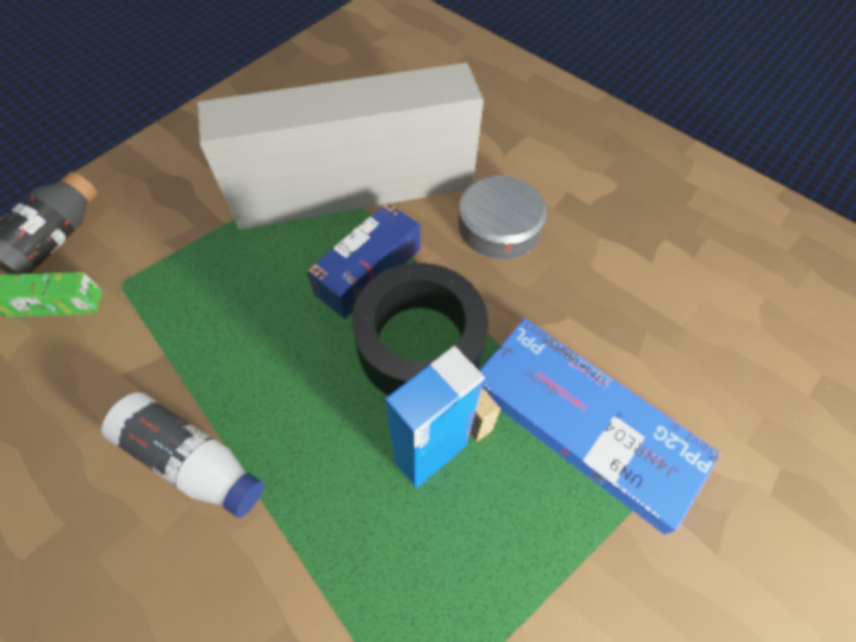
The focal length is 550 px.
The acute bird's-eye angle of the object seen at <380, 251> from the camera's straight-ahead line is 39 degrees.
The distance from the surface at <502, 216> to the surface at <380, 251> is 12.4 centimetres.
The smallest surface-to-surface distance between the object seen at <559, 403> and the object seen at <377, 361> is 0.5 centimetres.
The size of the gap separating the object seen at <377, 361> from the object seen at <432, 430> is 1.8 centimetres.
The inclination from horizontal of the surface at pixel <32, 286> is 0 degrees.
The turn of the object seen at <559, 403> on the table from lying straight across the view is 40 degrees.
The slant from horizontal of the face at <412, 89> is 0 degrees.
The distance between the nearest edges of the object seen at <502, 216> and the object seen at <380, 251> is 4.4 centimetres.
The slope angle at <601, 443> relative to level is 0 degrees.
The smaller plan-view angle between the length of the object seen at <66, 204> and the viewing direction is 25 degrees.
